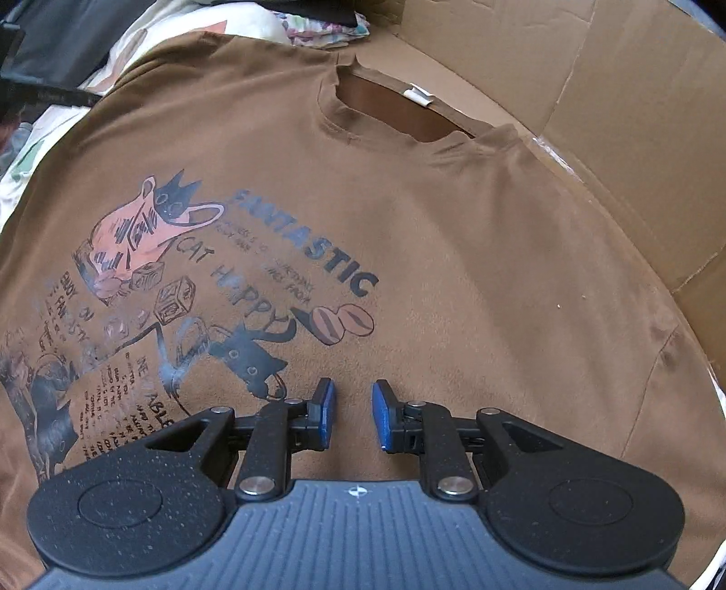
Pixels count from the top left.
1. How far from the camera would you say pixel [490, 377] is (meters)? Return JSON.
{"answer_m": 0.152}
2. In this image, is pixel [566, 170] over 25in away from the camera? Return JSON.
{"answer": false}
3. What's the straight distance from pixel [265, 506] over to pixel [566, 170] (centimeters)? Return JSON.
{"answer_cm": 34.9}
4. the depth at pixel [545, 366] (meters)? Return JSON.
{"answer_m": 0.151}
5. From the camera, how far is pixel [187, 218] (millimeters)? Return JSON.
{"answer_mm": 197}
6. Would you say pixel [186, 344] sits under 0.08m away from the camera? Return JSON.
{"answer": false}
